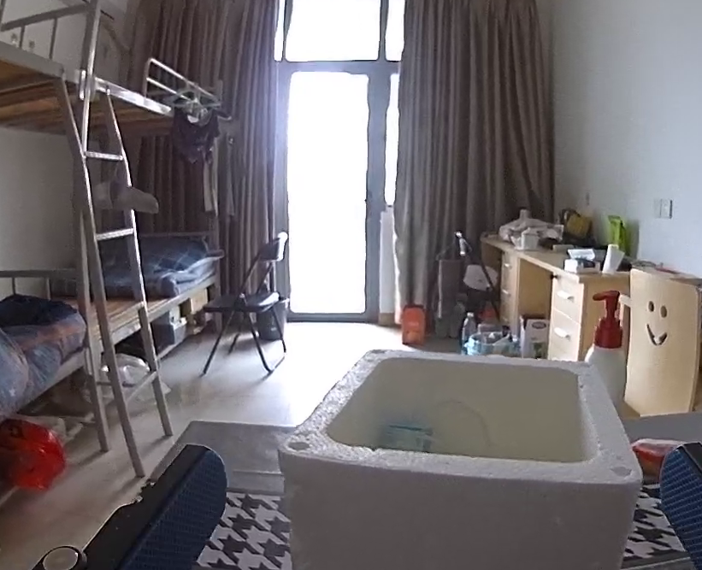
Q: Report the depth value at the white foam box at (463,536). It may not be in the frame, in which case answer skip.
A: approx. 0.7 ft
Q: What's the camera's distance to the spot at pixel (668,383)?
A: approx. 3.8 ft
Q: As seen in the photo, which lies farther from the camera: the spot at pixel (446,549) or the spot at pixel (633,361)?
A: the spot at pixel (633,361)
